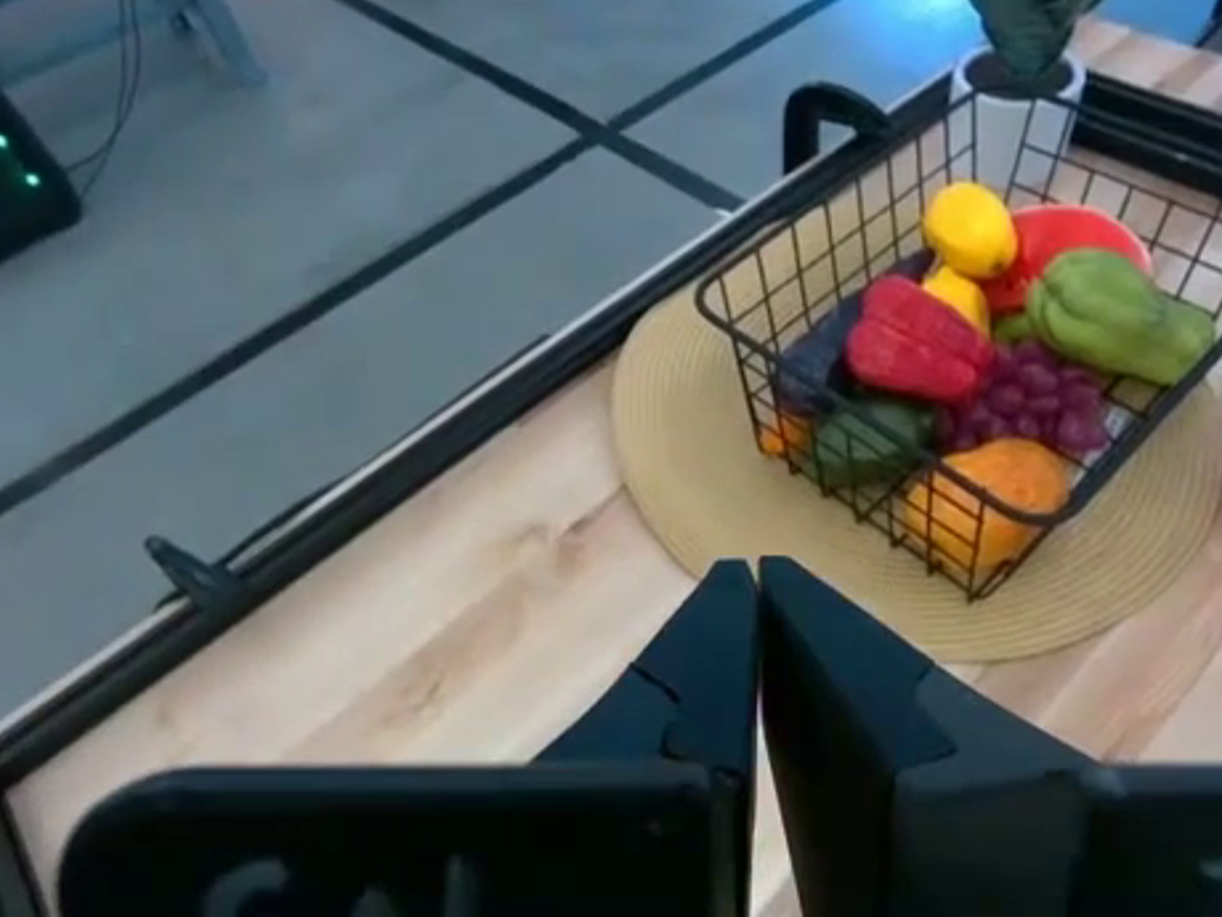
Query: Facing the lens head-on, would the lemon be off to your right or left?
(A) right (B) left
Result: (B) left
Query: Turned upside down by a half turn, would the image show the lemon in its left half?
(A) yes (B) no
Result: (A) yes
Query: A crop window starts centred on the image; to bring it closer to the red pepper located at column 912, row 341, should it slide left or right?
(A) right (B) left
Result: (A) right
